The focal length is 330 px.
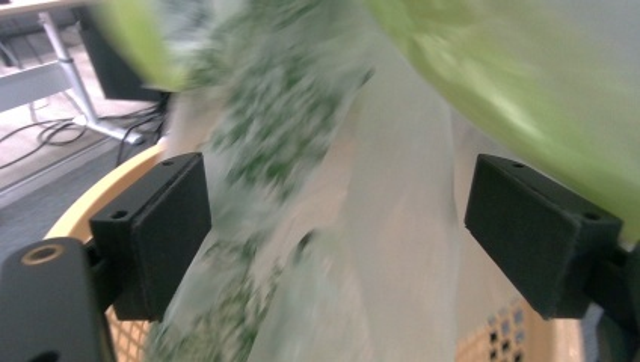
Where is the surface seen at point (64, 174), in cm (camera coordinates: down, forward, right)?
(-3.4, 155.6, -122.6)

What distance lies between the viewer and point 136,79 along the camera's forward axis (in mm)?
1790

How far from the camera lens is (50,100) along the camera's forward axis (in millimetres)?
2099

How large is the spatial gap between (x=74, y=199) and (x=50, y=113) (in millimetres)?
927

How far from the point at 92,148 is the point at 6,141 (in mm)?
476

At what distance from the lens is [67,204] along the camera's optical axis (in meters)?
1.400

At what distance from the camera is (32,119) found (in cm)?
189.8

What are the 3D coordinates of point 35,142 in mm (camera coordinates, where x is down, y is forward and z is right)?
(-208, 1744, -1528)

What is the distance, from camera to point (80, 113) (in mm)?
1979

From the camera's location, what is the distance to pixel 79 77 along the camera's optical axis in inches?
67.75

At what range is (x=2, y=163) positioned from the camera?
1.589 m

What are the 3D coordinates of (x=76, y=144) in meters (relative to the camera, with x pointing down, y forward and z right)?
(-0.200, 1.744, -1.309)

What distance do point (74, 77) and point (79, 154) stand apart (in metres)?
0.408

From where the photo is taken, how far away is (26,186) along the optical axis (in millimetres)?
1476

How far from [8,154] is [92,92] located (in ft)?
2.248

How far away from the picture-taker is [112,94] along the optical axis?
1926mm
